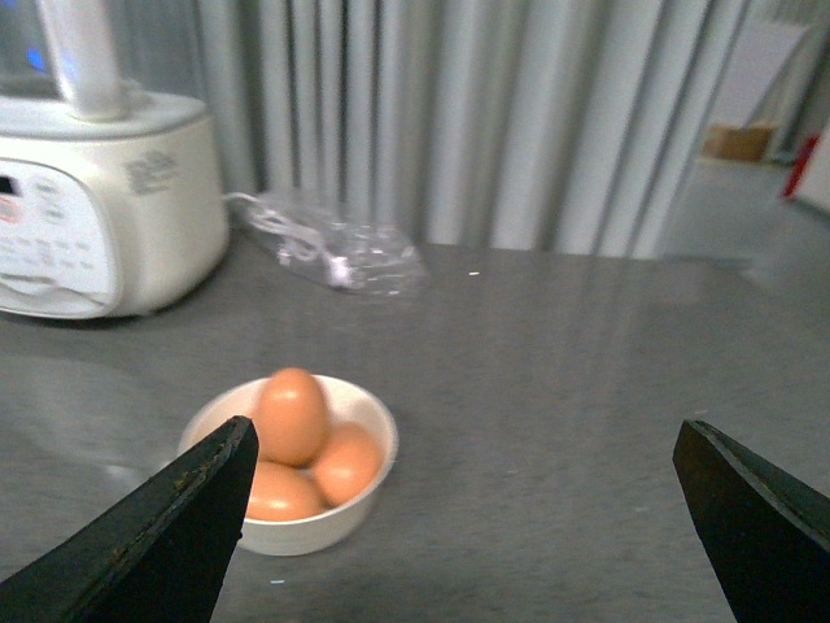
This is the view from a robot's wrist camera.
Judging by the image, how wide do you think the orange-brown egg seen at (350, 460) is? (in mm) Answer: approx. 44 mm
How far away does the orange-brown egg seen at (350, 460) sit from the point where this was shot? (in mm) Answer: approx. 296 mm
